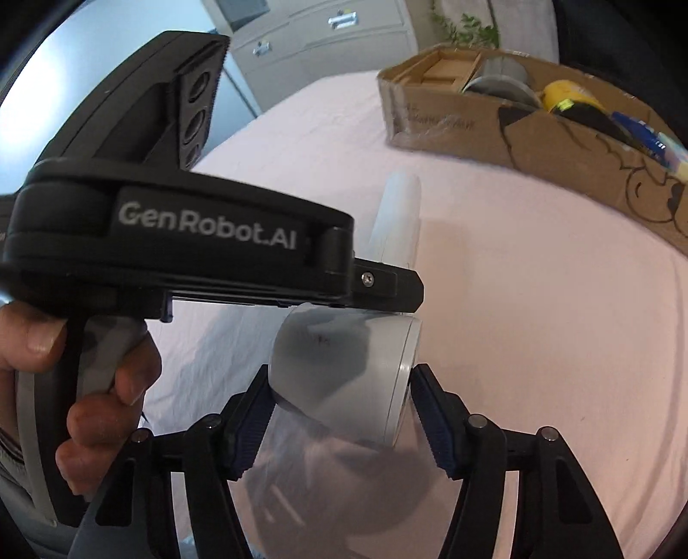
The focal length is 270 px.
Q: the camera and point (382, 153) less than 50 centimetres apart? True or false?
A: True.
Q: Which object has the greater depth, point (378, 149) or point (526, 281)?
A: Point (378, 149).
Q: Find the distance between point (526, 281) and point (382, 153). In centimeters, please. Round it.
A: 21 centimetres.
Q: Guess how far point (464, 374) is from the lens. In centimeters, please. Round it.
A: 14 centimetres.
